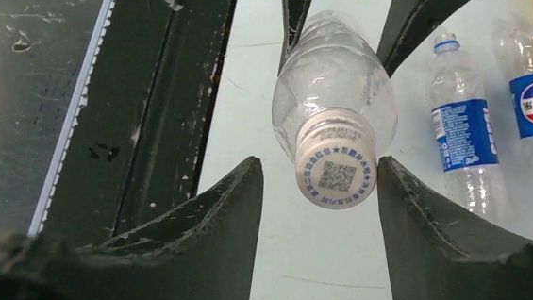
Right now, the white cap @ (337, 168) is 1.0 cm from the gripper tips.
